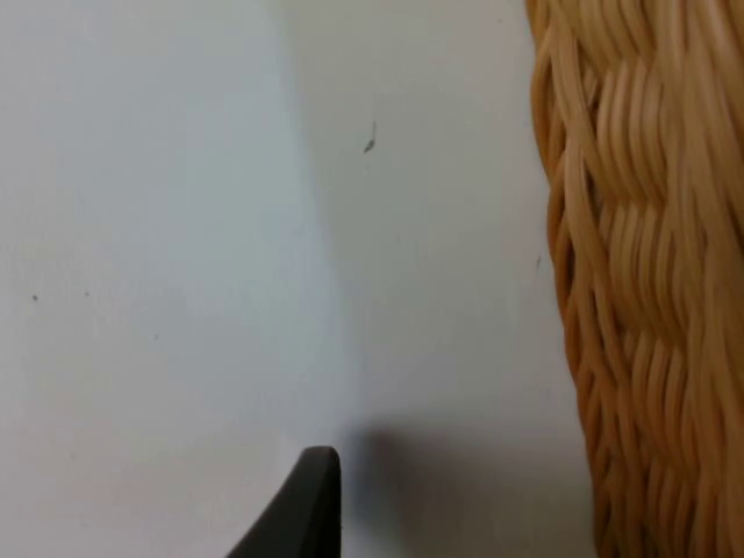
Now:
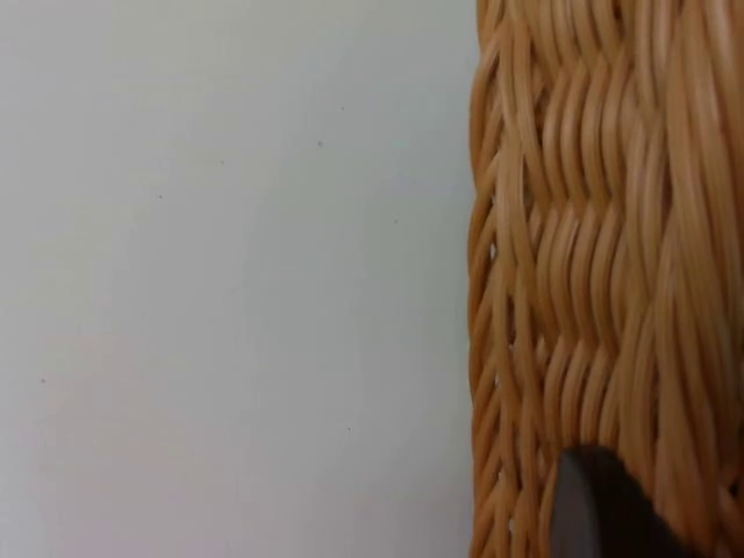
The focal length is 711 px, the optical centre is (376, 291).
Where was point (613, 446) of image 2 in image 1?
moved
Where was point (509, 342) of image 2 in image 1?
moved
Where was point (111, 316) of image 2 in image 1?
out of view
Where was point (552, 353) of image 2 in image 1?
moved
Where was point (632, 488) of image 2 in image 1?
on the gripper
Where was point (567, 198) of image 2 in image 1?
moved
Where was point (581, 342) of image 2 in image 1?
moved
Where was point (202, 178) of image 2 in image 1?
out of view
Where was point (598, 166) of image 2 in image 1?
moved
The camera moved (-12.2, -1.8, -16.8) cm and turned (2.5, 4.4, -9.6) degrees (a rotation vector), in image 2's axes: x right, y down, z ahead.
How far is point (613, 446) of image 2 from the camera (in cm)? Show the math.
Match in image 1: it moved, so can't triangulate
Depth ≈ 12.0 cm
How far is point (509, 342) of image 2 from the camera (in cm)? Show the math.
Match in image 1: it moved, so can't triangulate
Depth ≈ 14.7 cm
